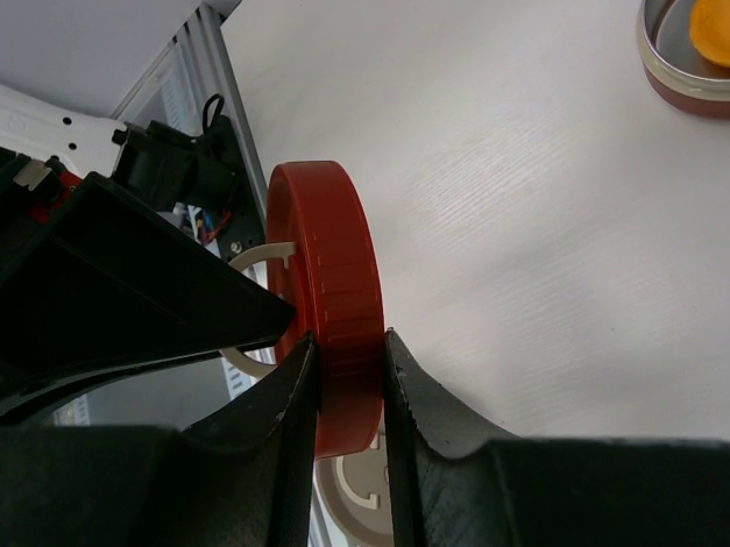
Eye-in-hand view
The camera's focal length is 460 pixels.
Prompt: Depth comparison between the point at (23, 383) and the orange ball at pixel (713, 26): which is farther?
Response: The orange ball at pixel (713, 26).

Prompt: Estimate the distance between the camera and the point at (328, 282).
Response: ~13.1 cm.

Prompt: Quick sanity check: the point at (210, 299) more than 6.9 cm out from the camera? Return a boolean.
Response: True

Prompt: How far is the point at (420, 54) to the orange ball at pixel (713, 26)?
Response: ~22.8 cm.

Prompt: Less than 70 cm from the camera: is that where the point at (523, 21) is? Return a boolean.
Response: True

